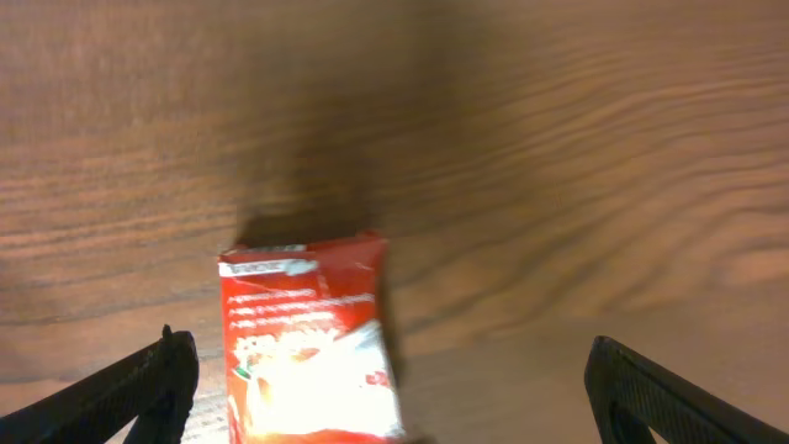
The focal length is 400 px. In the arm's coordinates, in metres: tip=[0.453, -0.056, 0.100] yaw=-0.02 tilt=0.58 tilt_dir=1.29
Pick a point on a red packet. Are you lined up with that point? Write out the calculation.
Red packet: pixel (311, 390)
Going straight down, the gripper lands at: (363, 328)
Gap right in the picture ≈ -0.020 m
Gap up in the picture ≈ -0.024 m
Picture right, in the arm's axes = (cos(yaw), sin(yaw)) = (cos(-0.02), sin(-0.02)) = (1.000, -0.020)
Picture up, in the arm's axes = (-sin(yaw), cos(yaw)) = (0.020, 1.000)
Move = gap right · picture right + gap up · picture up = -0.020 · (1.000, -0.020) + (-0.024) · (0.020, 1.000) = (-0.020, -0.024) m
Target = tip + move = (0.453, -0.056) + (-0.020, -0.024) = (0.433, -0.080) m
Distance to move = √((-0.020)² + (-0.024)²) = 0.031 m
Lined up (within 0.02 m)? 0.031 ≥ 0.02, so no
